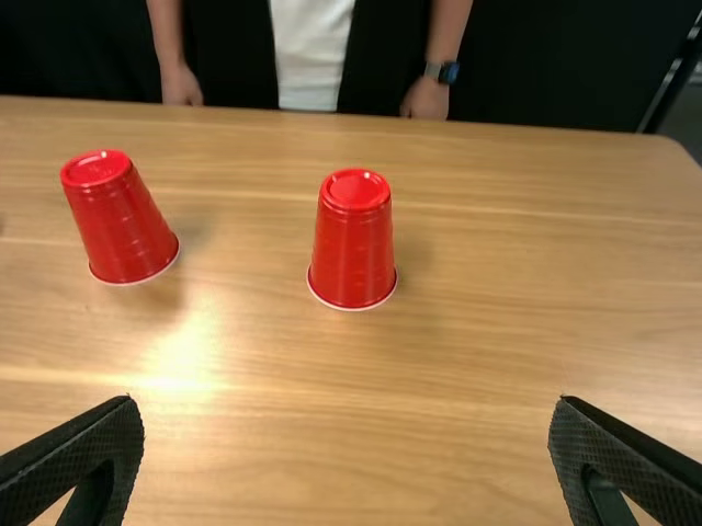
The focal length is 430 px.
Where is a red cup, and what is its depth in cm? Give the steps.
Pixel: (129, 243)
Edges: (99, 150), (142, 280)
Span in pixels = √((142 − 99)² + (280 − 150)²) = 137 px
Actual span ≈ 13.6 cm
Depth = focal length × actual span / span in pixels = 430 × 13.6 / 137 = 42.7 cm
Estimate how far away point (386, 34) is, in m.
0.704
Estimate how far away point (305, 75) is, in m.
0.725
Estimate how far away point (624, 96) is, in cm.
100.2
